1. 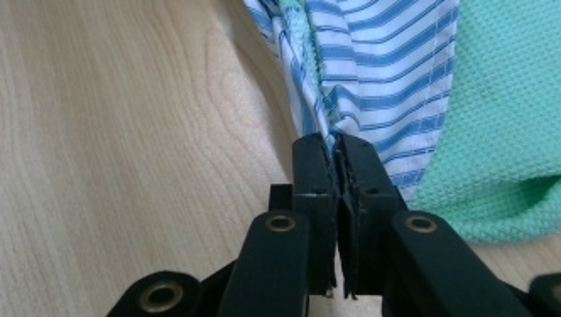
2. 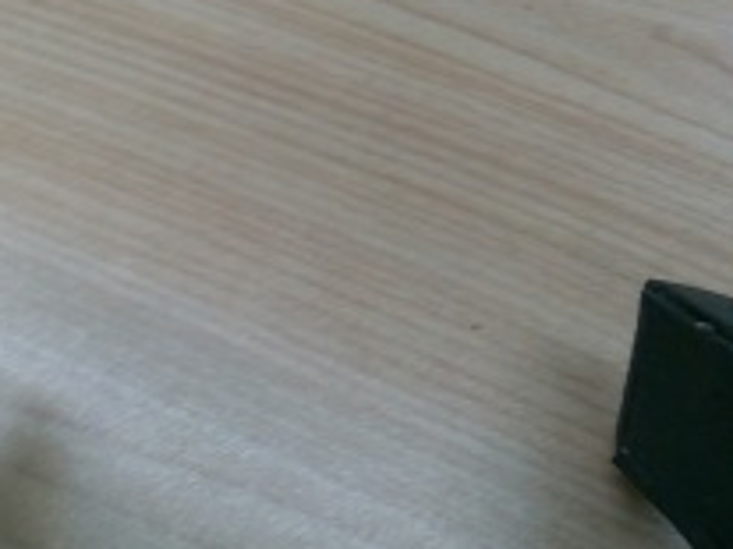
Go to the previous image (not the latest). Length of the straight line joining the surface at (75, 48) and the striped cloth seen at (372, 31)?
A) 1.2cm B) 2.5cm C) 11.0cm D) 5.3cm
C

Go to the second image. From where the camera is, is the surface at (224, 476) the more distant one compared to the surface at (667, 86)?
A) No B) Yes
A

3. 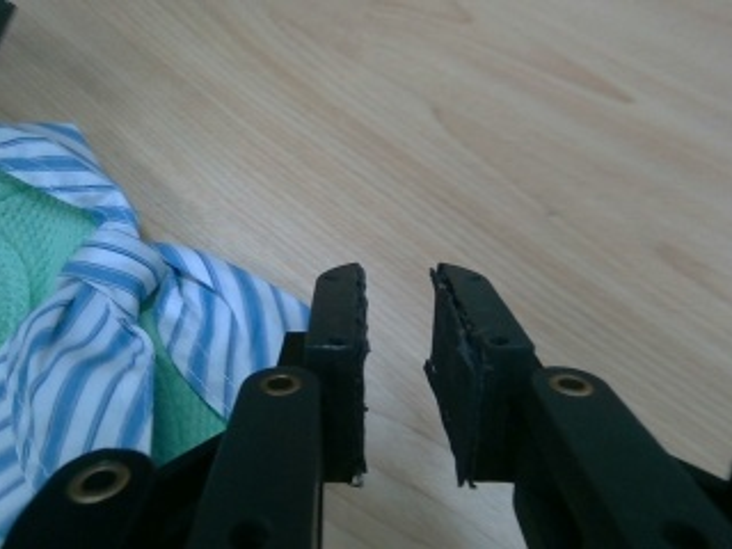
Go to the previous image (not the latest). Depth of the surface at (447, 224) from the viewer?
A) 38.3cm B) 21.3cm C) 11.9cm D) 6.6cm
C

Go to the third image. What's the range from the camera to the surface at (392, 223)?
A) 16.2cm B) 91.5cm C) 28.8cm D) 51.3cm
A

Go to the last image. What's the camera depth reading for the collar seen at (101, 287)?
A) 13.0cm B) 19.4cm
A

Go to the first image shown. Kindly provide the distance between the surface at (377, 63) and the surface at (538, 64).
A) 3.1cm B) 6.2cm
B

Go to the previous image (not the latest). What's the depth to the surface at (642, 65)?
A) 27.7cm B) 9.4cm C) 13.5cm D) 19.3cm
C

